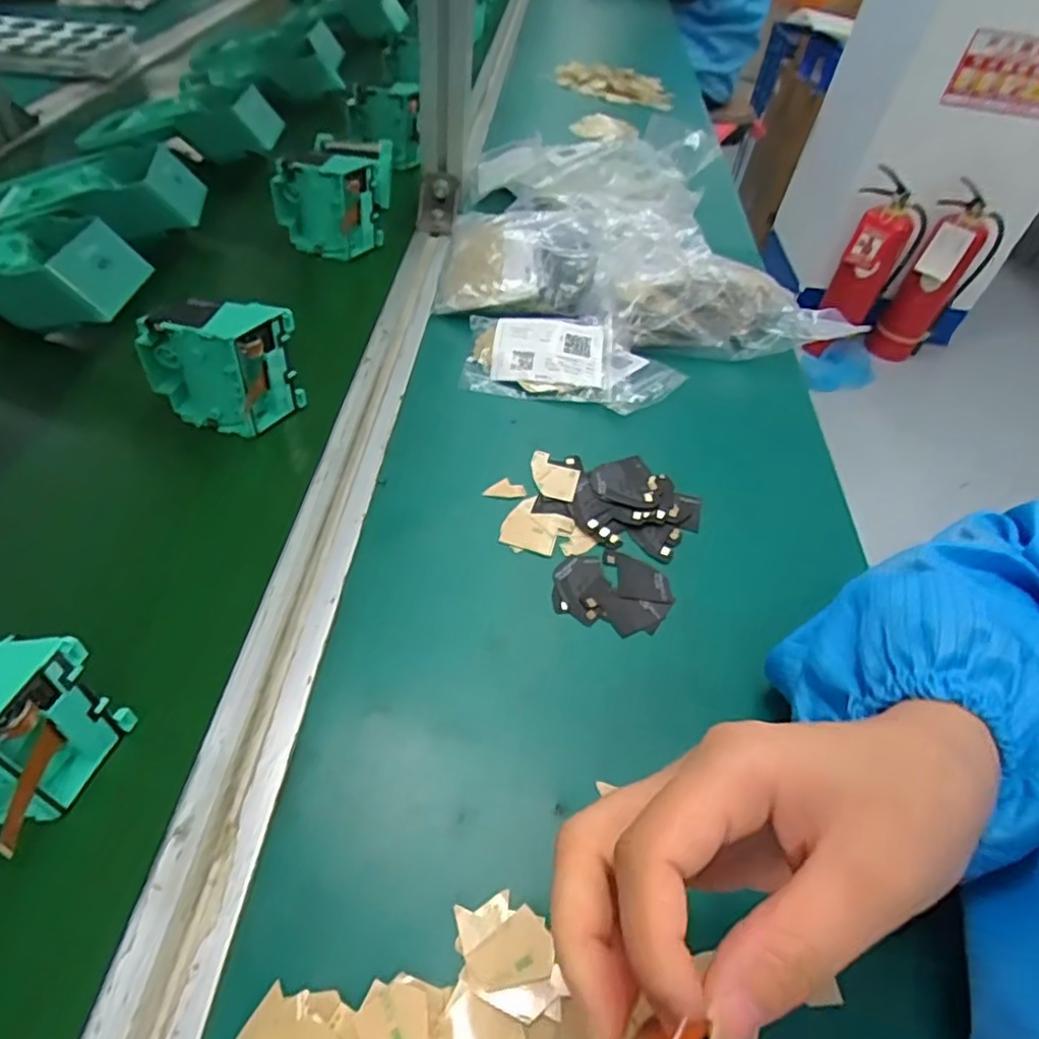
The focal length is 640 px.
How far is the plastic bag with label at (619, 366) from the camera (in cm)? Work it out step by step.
Edge pixels: (471, 346), (685, 381)
Actual size: about 15.8 cm
Apparent size = sqrt((685 - 471)^2 + (381 - 346)^2) = 217 px
Distance from the camera = focal length * actual size / apparent size = 640 * 15.8 / 217 = 46.6 cm
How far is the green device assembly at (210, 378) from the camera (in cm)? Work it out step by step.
Edge pixels: (144, 371), (295, 371)
Actual size: about 9.2 cm
Apparent size = 295 - 144 = 151 px
Distance from the camera = focal length * actual size / apparent size = 640 * 9.2 / 151 = 39.0 cm
